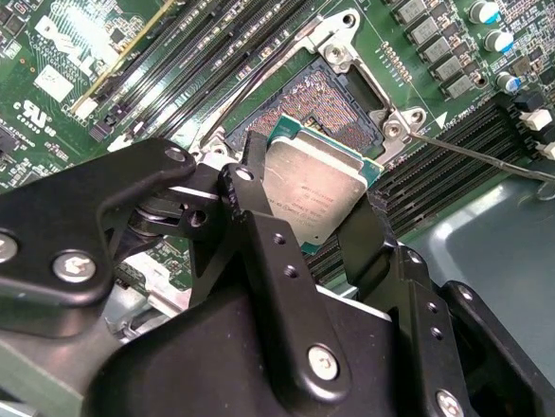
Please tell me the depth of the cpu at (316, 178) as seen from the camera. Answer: around 13.9 centimeters
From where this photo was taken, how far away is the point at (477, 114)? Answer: around 17.7 centimeters
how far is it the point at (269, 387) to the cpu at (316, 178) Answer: around 8.8 centimeters
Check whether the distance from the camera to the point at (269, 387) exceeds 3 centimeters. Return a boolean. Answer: true
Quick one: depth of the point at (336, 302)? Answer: around 8.9 centimeters
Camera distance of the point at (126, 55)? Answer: around 16.1 centimeters
